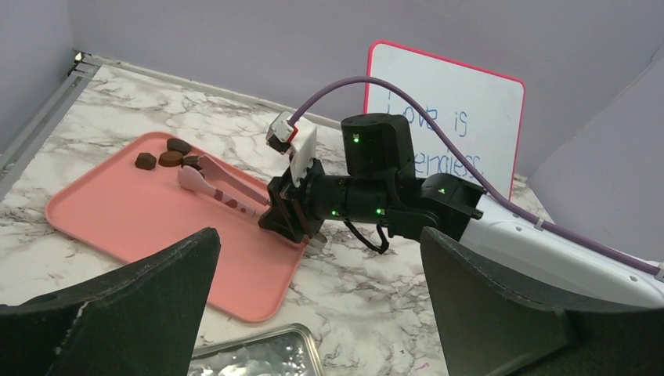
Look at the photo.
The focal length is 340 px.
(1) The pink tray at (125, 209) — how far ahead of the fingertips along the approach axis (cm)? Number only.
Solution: 19
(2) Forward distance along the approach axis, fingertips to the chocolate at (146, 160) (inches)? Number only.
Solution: 11
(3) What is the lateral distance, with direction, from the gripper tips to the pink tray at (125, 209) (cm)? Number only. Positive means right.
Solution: -27
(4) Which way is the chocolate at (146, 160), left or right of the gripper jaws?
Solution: left
